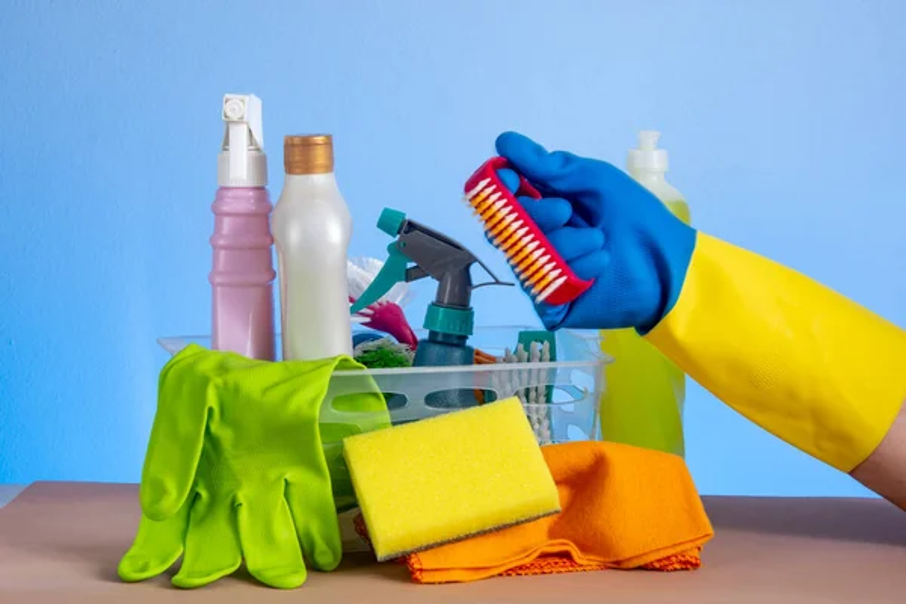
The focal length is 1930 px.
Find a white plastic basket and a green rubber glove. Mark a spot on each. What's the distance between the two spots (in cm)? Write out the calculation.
White plastic basket: at (488, 381), depth ≈ 128.0 cm
Green rubber glove: at (236, 471), depth ≈ 120.0 cm
Gap across the image ≈ 16.6 cm
Depth gap = 128.0 - 120.0 = 8.0 cm
Distance = sqrt(gap across the image^2 + depth gap^2) = sqrt(16.6^2 + 8.0^2) = 18.4 cm
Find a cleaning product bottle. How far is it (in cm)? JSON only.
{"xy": [633, 357], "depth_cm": 138.6}
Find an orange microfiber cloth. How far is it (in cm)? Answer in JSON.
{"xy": [589, 520], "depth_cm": 122.3}
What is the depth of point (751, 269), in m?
1.263
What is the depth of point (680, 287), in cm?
124.6
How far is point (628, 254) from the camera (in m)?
1.241
